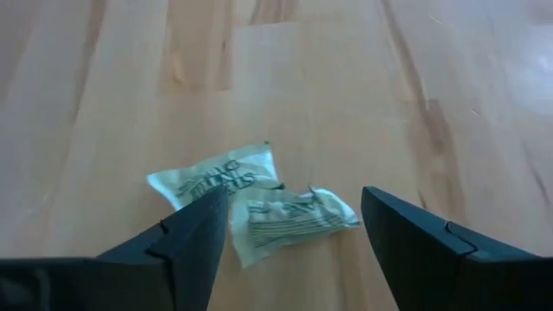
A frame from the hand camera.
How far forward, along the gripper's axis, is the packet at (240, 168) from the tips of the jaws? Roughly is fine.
24 mm.
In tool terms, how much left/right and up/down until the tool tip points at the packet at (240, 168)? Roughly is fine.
Left: 26 mm, up: 4 mm.
